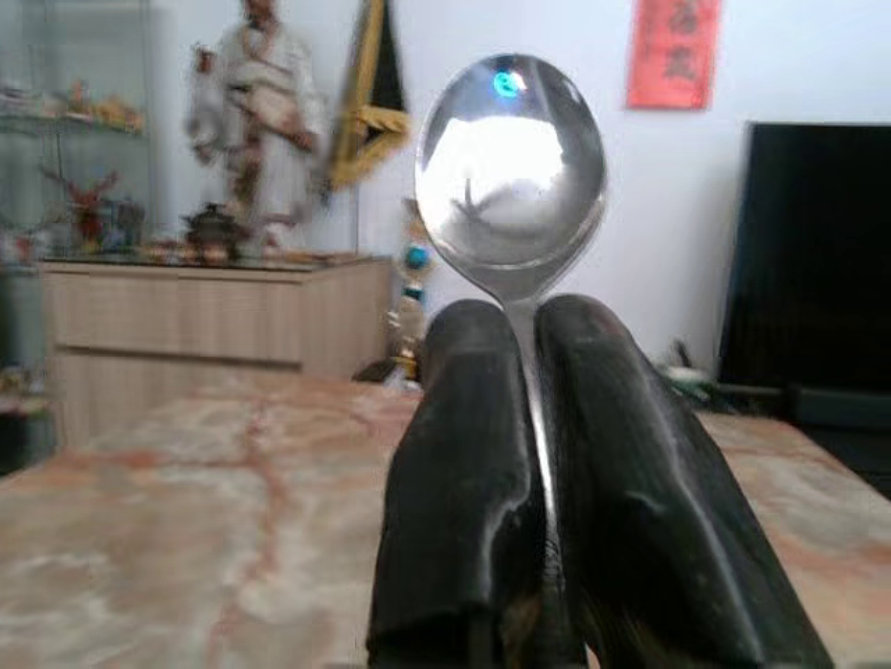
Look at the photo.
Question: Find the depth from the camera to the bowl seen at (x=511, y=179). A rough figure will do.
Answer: 12 cm

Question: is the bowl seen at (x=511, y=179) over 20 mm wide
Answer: yes

